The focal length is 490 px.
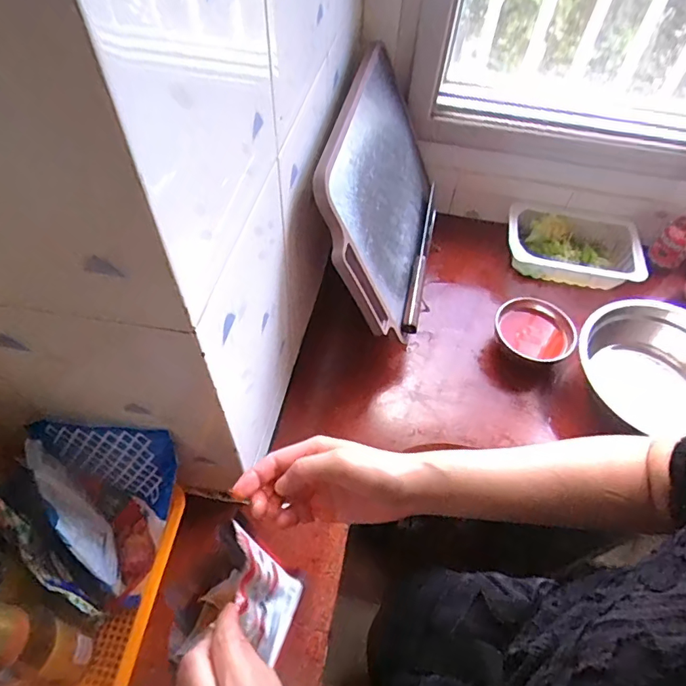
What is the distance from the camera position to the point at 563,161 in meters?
0.81

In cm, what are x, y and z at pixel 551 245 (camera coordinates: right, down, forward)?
(37.2, -17.3, 86.8)

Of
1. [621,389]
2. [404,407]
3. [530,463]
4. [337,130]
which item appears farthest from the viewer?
[621,389]

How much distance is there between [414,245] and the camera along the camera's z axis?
0.75m

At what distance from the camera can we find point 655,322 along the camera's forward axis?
0.72 metres

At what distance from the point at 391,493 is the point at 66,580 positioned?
13.62 inches

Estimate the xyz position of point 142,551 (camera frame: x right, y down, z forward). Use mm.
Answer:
(-216, 224, 526)

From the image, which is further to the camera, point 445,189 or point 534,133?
point 445,189

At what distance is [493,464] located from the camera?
0.39m

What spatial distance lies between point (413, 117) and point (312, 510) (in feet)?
2.15

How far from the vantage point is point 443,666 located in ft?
1.43

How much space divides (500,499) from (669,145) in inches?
27.44

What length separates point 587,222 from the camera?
34.75 inches

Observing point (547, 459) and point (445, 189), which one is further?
point (445, 189)

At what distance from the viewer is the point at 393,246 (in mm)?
674

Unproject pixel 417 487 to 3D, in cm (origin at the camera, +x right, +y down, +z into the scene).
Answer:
(5.7, 11.0, 37.2)

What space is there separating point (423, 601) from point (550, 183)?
68.8 centimetres

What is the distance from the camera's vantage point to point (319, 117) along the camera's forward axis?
21.56 inches

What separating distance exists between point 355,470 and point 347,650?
3.248ft

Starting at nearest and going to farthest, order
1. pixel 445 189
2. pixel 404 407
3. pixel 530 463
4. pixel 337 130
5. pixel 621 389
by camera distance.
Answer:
pixel 530 463
pixel 337 130
pixel 404 407
pixel 621 389
pixel 445 189

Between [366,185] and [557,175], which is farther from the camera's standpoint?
[557,175]

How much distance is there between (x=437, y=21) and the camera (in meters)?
0.68

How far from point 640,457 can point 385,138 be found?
19.89 inches
